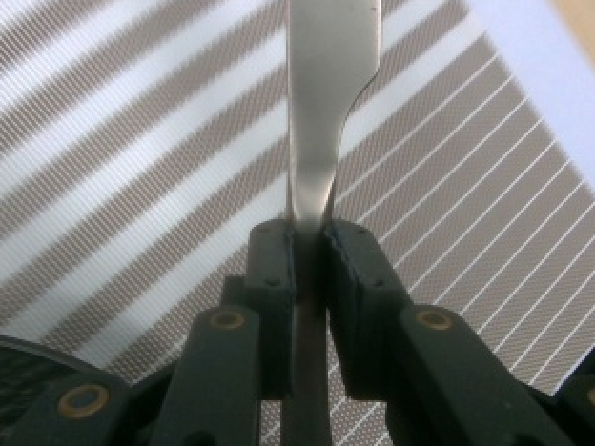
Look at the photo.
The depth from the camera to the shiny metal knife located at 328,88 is 0.082 m.
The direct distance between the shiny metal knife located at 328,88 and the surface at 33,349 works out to 0.111 m.
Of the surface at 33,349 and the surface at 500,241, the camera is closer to the surface at 33,349.
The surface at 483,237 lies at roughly 0.195 m from the camera.
